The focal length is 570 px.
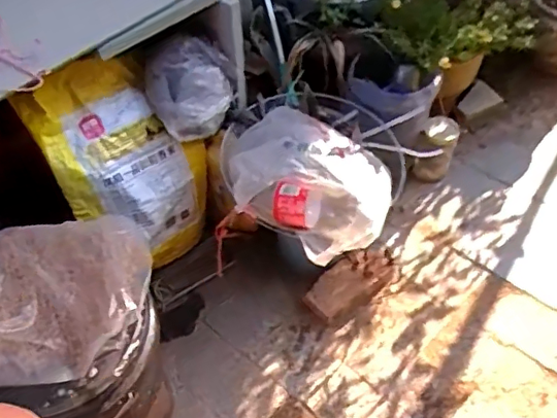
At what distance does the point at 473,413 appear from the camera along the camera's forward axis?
1.301 metres

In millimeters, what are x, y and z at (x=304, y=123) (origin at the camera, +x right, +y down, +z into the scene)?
(55, -184, 1246)

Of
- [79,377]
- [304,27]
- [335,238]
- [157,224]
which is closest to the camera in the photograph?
[79,377]

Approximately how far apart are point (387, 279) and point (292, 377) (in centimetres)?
34.6

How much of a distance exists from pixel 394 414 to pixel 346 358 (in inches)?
6.57

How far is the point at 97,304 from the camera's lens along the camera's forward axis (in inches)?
39.45

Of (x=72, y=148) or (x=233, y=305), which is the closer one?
(x=72, y=148)

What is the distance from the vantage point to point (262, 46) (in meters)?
1.754

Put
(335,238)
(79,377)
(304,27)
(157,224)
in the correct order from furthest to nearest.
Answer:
1. (304,27)
2. (157,224)
3. (335,238)
4. (79,377)

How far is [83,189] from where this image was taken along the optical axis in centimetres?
128.1

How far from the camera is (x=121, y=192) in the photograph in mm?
1329

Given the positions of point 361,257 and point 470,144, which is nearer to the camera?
point 361,257

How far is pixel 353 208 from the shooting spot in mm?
1206

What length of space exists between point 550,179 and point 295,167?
37.15 inches

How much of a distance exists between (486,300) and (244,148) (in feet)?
2.397

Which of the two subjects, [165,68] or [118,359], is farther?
[165,68]

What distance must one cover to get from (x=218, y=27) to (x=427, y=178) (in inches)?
30.19

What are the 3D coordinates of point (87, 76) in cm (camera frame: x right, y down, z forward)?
(-45.9, -31.7, 136.0)

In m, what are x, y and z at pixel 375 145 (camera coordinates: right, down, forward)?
(0.249, -0.162, 1.502)

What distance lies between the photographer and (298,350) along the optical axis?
1402mm

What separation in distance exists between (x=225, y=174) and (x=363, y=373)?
58.8cm

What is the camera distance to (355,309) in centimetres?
147.4

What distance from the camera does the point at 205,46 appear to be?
1364mm
